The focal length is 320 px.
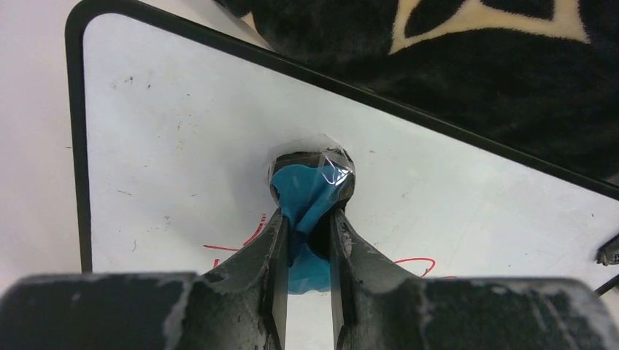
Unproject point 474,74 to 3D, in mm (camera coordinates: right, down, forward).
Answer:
(121, -77, 237)

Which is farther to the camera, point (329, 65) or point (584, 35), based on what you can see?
point (329, 65)

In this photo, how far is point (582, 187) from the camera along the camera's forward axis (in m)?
0.15

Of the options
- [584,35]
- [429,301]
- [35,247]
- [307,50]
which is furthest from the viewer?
[307,50]

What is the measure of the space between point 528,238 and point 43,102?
1.231 ft

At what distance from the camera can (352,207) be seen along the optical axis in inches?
6.25

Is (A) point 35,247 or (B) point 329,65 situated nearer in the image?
(A) point 35,247

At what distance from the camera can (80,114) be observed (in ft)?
0.45

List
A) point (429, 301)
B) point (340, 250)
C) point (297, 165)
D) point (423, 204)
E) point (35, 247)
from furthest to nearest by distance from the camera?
point (35, 247)
point (423, 204)
point (297, 165)
point (340, 250)
point (429, 301)

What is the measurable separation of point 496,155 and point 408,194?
4.2cm

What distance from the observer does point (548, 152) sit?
24.8 centimetres

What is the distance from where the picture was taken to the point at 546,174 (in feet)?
0.48

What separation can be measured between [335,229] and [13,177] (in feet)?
0.90

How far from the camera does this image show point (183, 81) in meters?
0.13

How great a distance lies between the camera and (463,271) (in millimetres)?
183

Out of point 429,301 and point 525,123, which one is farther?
point 525,123

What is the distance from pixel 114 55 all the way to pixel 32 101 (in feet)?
0.71

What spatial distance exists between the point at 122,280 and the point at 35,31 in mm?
373

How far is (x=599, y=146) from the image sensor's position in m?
0.23

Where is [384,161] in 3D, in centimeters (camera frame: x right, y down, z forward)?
(3.2, -0.7, 14.5)

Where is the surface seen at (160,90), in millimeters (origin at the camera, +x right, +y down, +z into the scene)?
(-64, -35, 130)

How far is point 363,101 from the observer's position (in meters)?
0.13

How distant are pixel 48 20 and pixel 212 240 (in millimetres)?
295
